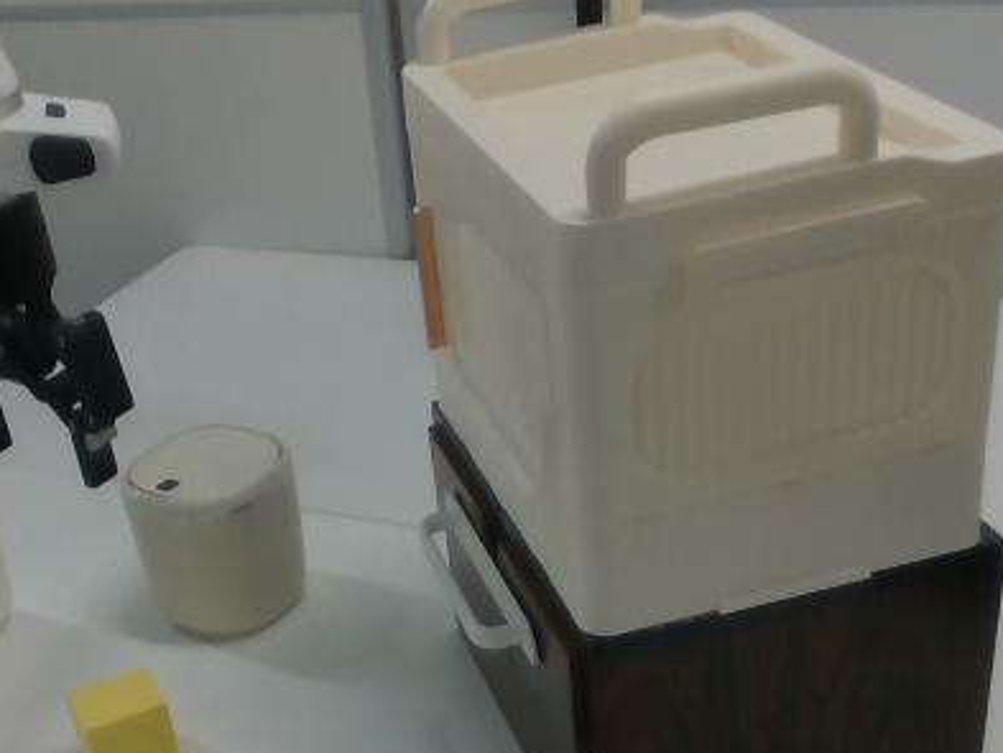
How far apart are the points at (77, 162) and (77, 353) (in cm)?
9.8
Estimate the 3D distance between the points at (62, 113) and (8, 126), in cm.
3.7
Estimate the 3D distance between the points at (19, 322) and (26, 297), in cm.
1.7
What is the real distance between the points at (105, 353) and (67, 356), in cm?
2.2
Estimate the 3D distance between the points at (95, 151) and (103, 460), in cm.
17.2
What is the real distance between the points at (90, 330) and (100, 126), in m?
0.105
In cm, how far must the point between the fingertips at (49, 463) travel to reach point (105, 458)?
5.8
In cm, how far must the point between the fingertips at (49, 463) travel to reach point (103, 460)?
5.9
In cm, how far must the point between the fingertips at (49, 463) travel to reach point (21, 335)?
9.7
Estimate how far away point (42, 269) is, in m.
0.837
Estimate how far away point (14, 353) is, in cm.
85.1
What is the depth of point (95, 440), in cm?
87.0
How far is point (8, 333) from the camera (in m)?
0.853
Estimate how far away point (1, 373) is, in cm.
88.0
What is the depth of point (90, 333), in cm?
83.2
